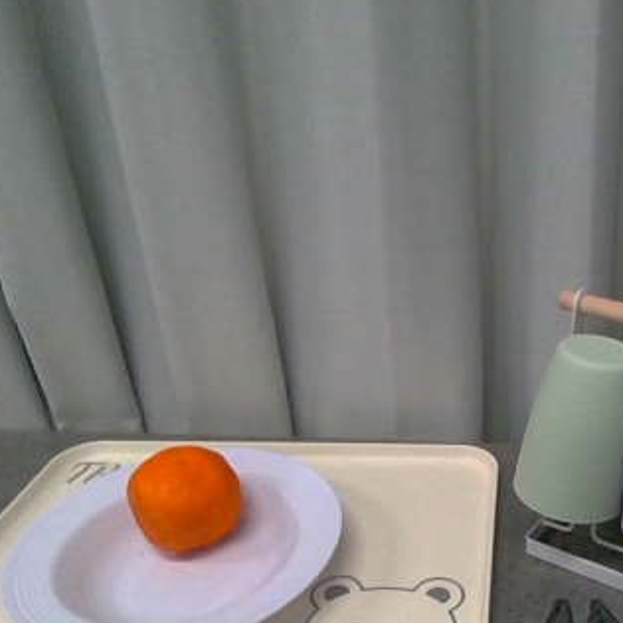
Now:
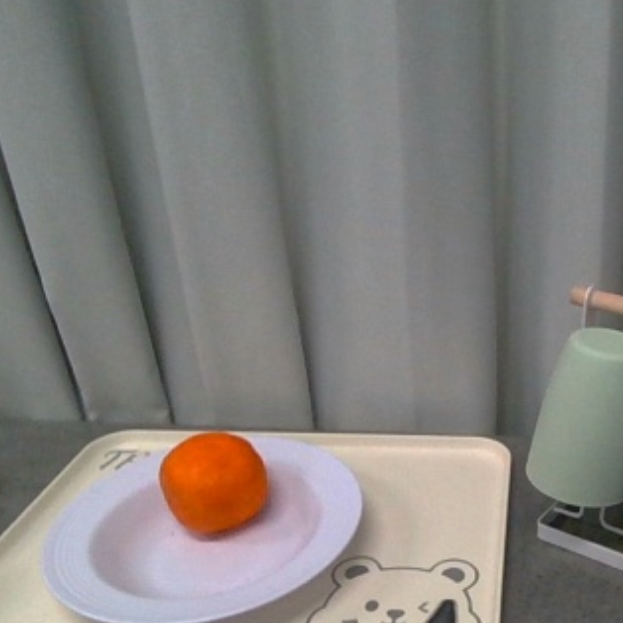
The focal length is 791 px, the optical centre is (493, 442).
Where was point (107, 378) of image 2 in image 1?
[75, 387]
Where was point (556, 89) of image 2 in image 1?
[542, 82]
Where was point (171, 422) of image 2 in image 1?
[143, 431]
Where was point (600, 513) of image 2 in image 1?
[591, 528]
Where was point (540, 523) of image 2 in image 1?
[529, 537]
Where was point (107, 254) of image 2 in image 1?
[71, 257]
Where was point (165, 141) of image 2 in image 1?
[128, 139]
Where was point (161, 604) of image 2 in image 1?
out of view
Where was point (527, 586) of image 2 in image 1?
[515, 606]
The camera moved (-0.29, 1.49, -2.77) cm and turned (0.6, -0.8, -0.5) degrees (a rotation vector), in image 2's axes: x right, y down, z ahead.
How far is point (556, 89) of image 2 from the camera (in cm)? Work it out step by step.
In image 1: (542, 82)
Lens distortion: small
Corrected for the turn = (542, 82) rotated by (-0.6, 0.8, 0.5) degrees = (556, 92)
Shift in y = 92 - 89 = 3 px, too small to triangulate
Estimated depth ≈ 59.9 cm
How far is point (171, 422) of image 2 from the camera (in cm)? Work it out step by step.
In image 1: (143, 431)
Lens distortion: small
Corrected for the turn = (143, 431) rotated by (-0.6, 0.8, 0.5) degrees = (156, 436)
Shift in x = 156 - 171 = -15 px
Pixels from centre = 156 - 493 = -337 px
Depth = (focal length · move right - pixels from centre · move ahead) / shift = (791 · (-0.29) - (-337) · (-2.77)) / (-15) = (-229.39 - 933.49) / (-15) = -1162.88 / (-15) = 77.5 cm
